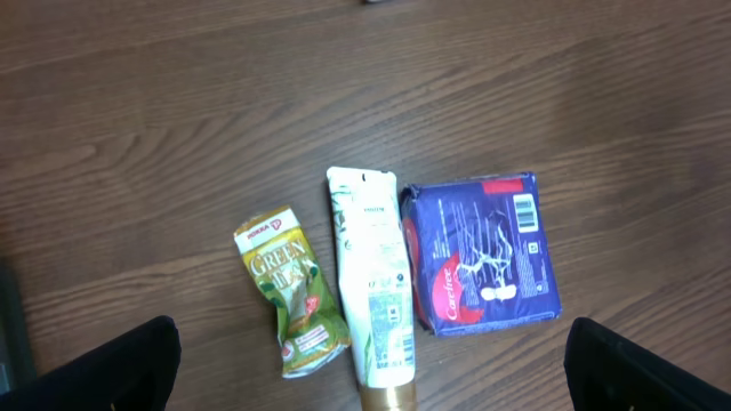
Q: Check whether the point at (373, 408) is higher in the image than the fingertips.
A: No.
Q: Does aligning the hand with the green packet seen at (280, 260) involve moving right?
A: No.
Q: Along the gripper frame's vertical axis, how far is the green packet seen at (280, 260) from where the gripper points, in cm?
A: down by 9.8
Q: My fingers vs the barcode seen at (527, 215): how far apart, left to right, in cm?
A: right by 13.9
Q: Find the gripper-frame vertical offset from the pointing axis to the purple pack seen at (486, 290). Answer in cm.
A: down by 12.3
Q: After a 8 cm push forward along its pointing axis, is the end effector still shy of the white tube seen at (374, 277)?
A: Yes.
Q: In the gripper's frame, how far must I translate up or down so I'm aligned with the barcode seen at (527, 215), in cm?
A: down by 7.5
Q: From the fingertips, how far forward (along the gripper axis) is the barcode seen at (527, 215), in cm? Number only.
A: 21.4
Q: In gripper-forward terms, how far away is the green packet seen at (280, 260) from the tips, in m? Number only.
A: 0.178
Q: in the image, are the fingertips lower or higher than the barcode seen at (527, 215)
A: Lower.
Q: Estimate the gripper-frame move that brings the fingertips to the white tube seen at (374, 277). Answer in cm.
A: right by 0.6, then down by 12.2, then forward by 18.7
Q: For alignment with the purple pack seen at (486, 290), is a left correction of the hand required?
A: No.
